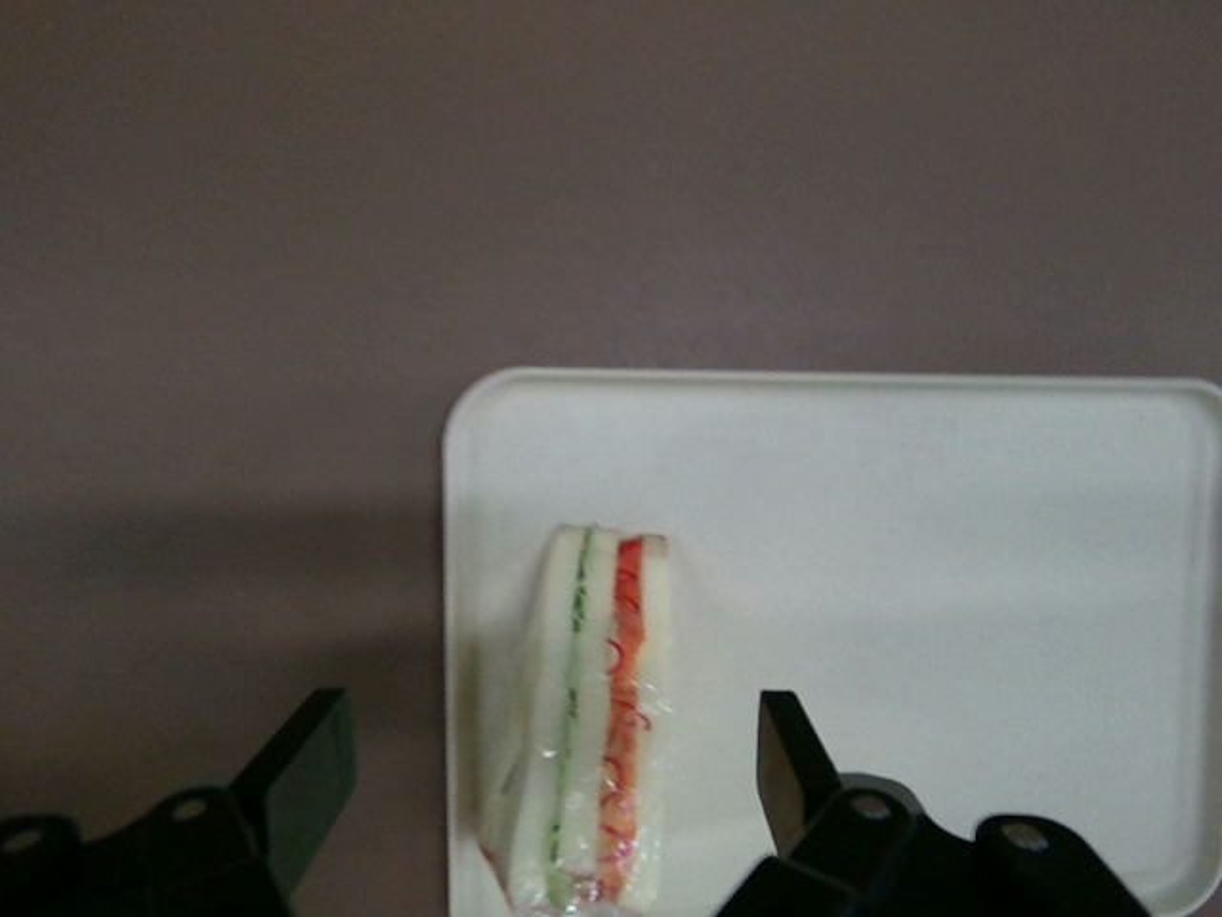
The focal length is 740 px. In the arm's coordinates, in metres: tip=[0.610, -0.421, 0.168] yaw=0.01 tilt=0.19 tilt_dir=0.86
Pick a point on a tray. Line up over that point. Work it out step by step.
Tray: at (969, 562)
Where the gripper would land: (542, 587)
Gap right in the image ≈ 0.202 m
Gap up in the image ≈ 0.001 m
Image right, in the arm's axes = (cos(yaw), sin(yaw)) = (cos(0.01), sin(0.01)) = (1.000, 0.010)
Image up, in the arm's axes = (-sin(yaw), cos(yaw)) = (-0.010, 1.000)
Move = gap right * image right + gap up * image up = 0.202 * (1.000, 0.010) + 0.001 * (-0.010, 1.000) = (0.202, 0.003) m
Goal = tip + move = (0.610, -0.421) + (0.202, 0.003) = (0.812, -0.418) m
Length of the move = sqrt(0.202^2 + 0.003^2) = 0.202 m
Lined up to begin with (within 0.02 m)? 0.202 >= 0.02, so no
